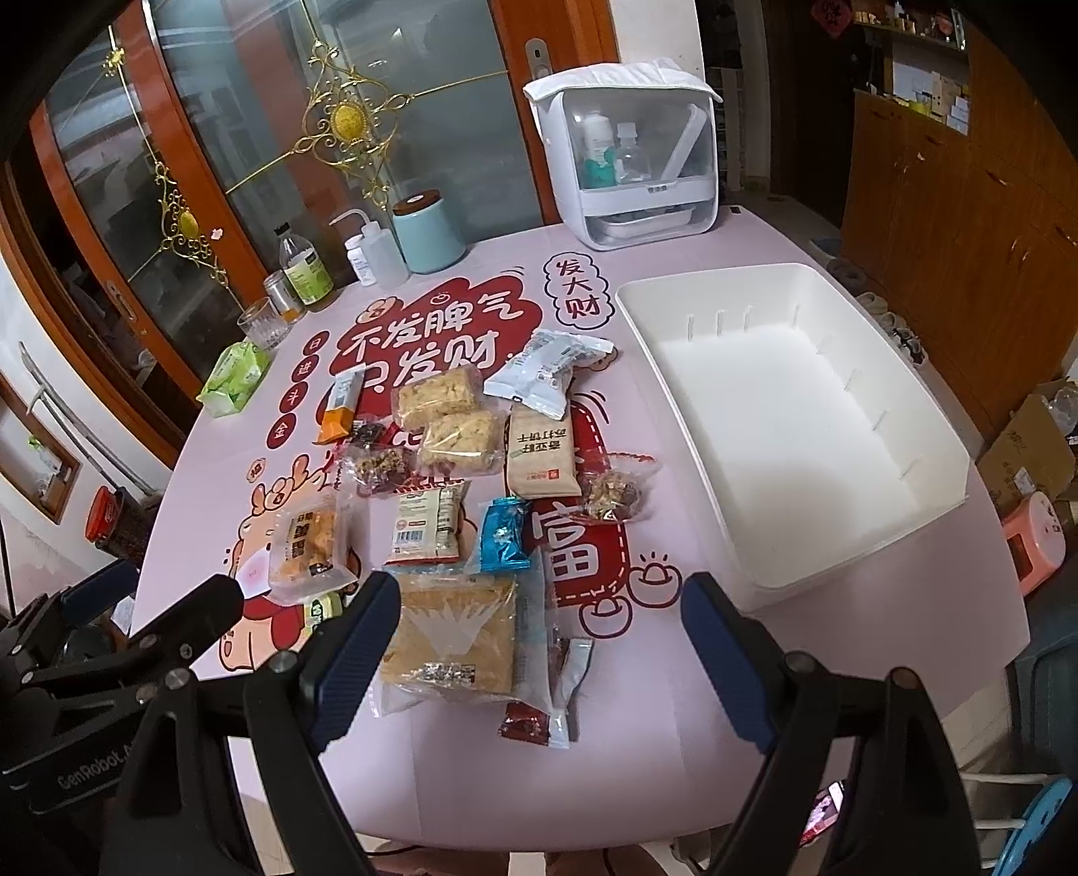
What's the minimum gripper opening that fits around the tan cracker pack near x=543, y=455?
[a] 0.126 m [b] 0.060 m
[b]
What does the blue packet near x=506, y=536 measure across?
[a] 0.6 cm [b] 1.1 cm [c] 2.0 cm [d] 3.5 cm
[d]
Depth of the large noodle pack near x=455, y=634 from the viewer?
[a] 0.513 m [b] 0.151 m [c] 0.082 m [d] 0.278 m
[d]
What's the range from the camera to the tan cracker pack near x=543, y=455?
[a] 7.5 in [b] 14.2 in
[b]
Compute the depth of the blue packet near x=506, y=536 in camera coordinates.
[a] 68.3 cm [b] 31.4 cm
[b]
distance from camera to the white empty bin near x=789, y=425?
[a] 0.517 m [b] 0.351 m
[b]
